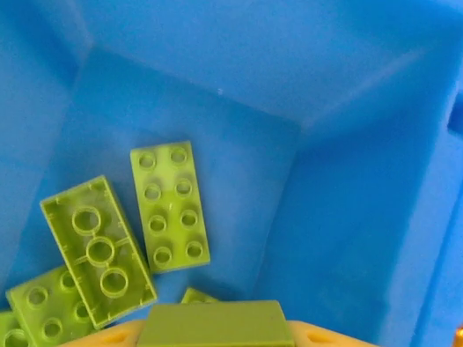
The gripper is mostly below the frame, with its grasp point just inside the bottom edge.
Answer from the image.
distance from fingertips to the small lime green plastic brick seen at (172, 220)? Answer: 9.0 centimetres.
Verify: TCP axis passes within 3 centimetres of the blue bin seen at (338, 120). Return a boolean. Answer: False
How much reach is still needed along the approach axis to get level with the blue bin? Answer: 9.2 centimetres.
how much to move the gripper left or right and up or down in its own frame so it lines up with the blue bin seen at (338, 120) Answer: Right 5.5 centimetres and up 4.0 centimetres.
